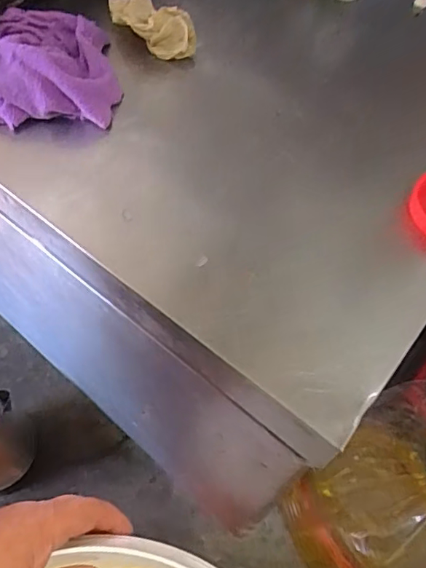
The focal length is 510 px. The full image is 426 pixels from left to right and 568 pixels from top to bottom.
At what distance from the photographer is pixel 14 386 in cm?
112.6

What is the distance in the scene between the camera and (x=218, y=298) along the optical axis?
3.156 feet

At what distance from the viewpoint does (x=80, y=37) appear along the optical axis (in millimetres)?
447

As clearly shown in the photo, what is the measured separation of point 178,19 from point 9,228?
24.7 cm

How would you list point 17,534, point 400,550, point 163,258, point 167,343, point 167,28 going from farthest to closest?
point 163,258
point 400,550
point 167,28
point 167,343
point 17,534

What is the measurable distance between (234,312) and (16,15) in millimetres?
654

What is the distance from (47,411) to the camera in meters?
1.093

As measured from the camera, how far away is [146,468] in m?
1.046

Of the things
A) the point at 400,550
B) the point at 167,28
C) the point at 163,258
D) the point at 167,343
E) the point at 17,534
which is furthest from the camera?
the point at 163,258

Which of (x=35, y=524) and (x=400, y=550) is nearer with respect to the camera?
(x=35, y=524)

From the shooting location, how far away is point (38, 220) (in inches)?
14.86

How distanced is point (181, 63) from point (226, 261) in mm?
487

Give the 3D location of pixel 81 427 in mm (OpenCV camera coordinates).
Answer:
(-280, 304, 1082)

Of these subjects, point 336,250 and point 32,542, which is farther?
point 336,250

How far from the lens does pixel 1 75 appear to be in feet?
1.291

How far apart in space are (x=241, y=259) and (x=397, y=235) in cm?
27.0

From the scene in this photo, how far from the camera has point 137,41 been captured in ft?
1.570

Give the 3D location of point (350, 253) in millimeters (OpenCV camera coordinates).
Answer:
(243, -56, 922)

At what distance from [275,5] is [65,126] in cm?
29.2

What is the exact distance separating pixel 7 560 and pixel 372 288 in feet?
2.566

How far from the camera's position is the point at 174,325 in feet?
1.102

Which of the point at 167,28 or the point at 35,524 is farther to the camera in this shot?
the point at 167,28

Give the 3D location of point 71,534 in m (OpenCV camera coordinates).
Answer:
(-0.091, 0.159, 0.328)
